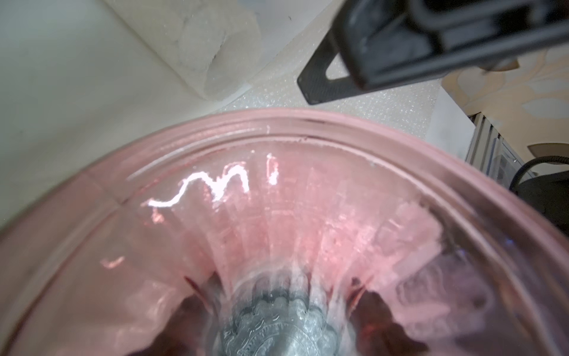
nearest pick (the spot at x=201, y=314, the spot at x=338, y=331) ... the spot at x=338, y=331
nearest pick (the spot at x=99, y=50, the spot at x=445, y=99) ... the spot at x=99, y=50
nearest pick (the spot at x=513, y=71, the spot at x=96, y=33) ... the spot at x=96, y=33
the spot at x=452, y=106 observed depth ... 0.463m
